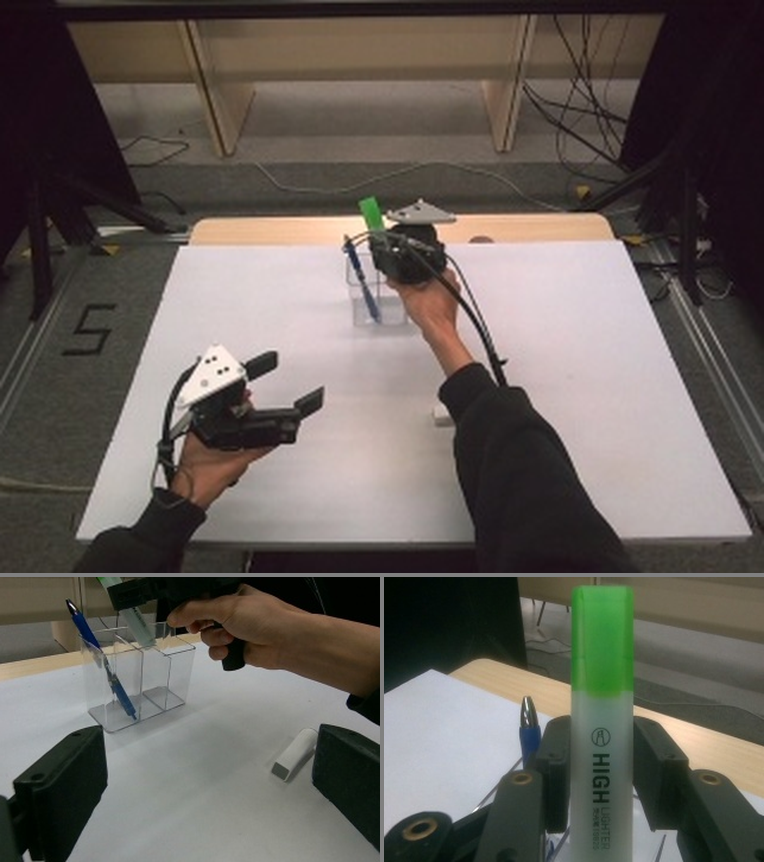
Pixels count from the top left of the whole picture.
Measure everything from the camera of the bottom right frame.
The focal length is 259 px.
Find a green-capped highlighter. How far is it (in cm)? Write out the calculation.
Position in the image: (600, 724)
Edge pixels: (570, 724), (632, 724)
Span in the image = 632 − 570 = 62 px
True span ≈ 2.0 cm
Depth = focal length × true span ÷ span in the image = 259 × 2.0 ÷ 62 = 8.4 cm
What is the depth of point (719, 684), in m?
1.56
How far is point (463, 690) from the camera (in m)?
0.38
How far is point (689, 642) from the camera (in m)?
1.98
